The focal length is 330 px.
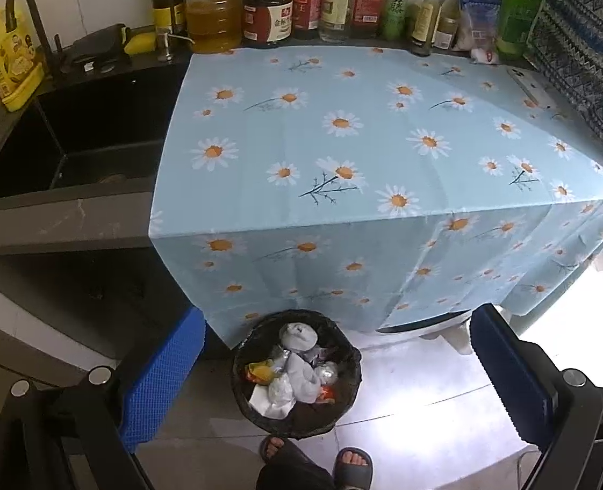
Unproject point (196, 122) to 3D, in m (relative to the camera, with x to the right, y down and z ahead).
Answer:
(-0.159, -0.177, 0.450)

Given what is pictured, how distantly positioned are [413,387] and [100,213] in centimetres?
111.2

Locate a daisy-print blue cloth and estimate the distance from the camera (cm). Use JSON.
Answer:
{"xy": [380, 146], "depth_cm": 43.5}

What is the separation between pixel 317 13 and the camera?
0.551 metres

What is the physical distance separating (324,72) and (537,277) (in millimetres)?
686

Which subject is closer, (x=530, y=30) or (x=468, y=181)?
(x=468, y=181)

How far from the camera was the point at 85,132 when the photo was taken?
0.634 metres

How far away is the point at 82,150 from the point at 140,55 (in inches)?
11.05

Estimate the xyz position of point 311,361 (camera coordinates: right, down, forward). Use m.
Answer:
(0.017, 0.249, 0.678)

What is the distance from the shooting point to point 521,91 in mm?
559

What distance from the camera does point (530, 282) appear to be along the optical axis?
0.689 m

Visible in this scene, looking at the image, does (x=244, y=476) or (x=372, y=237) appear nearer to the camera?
(x=372, y=237)

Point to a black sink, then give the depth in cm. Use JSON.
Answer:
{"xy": [69, 146], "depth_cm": 65.4}

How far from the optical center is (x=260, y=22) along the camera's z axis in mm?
522

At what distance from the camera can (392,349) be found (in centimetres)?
115.3

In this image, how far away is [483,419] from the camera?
39.28 inches

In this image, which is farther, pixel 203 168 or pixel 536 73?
pixel 536 73

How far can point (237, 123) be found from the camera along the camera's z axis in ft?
1.482

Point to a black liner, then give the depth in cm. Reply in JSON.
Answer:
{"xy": [296, 381], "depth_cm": 62.3}

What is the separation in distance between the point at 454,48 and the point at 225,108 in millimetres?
565
